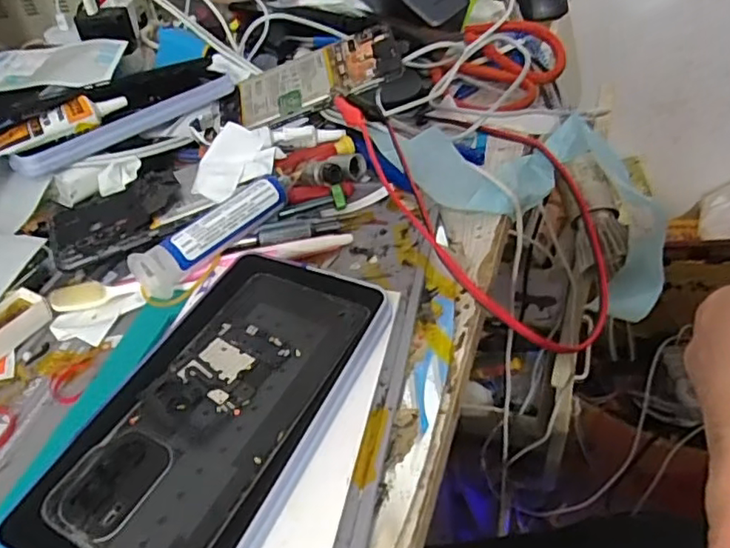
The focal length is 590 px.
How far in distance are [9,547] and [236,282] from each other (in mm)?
162

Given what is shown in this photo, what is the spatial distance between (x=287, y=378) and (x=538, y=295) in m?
0.36

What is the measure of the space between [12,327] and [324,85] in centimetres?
28.4

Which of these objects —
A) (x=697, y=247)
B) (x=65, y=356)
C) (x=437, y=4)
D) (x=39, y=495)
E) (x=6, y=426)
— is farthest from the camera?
(x=697, y=247)

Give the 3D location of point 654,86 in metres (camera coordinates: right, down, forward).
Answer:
(0.453, -0.298, 0.950)

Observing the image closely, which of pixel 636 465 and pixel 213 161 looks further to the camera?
pixel 636 465

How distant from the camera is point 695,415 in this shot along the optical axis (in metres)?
0.81

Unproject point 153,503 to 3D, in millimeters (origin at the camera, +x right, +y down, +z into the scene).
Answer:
(-87, 94, 242)

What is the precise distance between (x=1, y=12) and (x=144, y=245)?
496 mm

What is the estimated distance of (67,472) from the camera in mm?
253

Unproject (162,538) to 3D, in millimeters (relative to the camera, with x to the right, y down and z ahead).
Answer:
(-80, 103, 232)

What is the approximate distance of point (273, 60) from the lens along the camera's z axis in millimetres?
593

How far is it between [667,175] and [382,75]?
0.78 m

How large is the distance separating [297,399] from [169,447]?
60 mm

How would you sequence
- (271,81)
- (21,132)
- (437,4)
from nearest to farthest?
(21,132) < (271,81) < (437,4)

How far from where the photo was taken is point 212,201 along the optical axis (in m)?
0.39

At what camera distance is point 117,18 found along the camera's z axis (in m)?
0.58

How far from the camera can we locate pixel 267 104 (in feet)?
1.56

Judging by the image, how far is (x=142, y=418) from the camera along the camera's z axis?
0.889 feet

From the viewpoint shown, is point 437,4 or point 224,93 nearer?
point 224,93

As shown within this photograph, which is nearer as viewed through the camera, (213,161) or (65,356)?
(65,356)

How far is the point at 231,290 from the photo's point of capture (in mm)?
329

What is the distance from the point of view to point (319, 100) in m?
0.46
